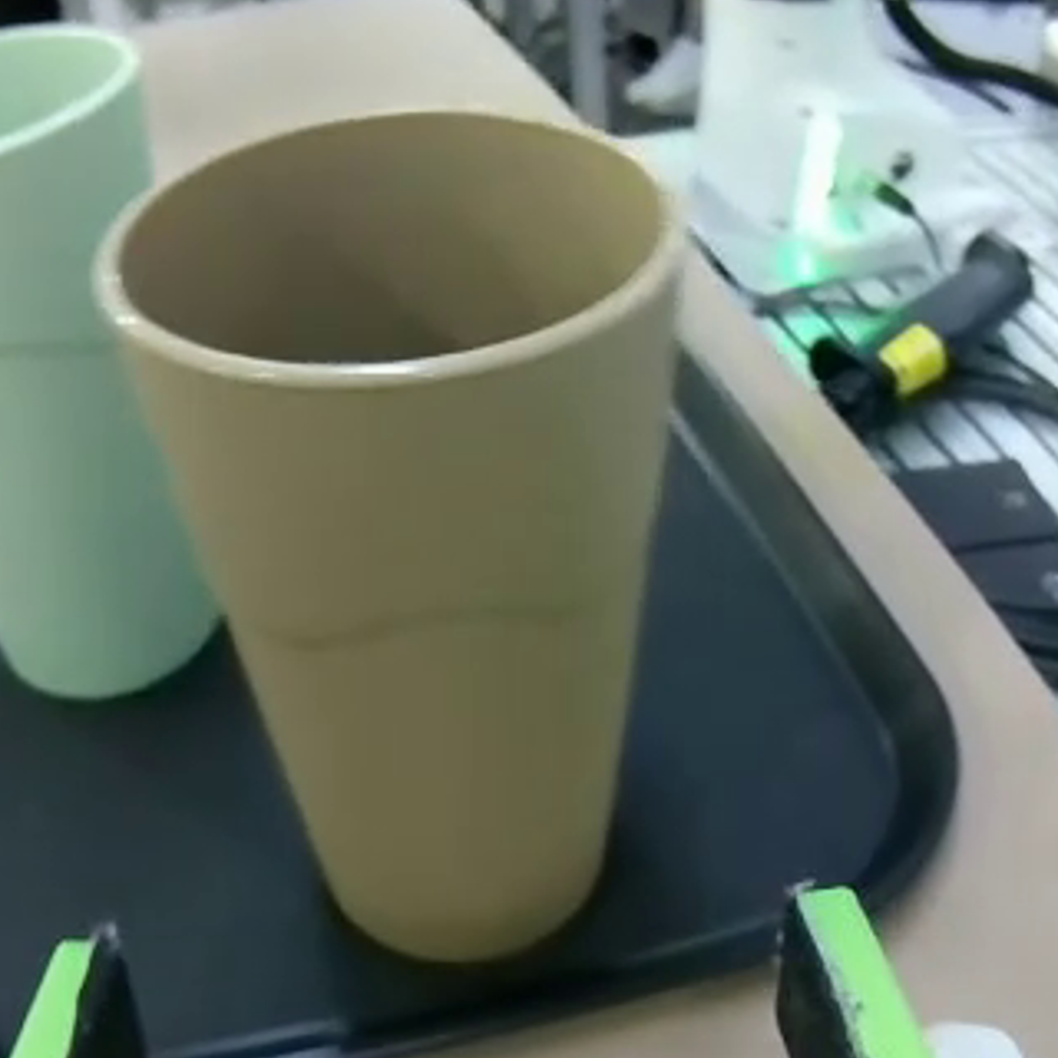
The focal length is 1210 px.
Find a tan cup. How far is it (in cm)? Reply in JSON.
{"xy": [398, 322], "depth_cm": 21.9}
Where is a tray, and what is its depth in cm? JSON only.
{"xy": [795, 758], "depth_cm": 28.1}
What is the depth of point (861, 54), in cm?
67.8
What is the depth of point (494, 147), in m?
0.196
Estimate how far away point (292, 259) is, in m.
0.205
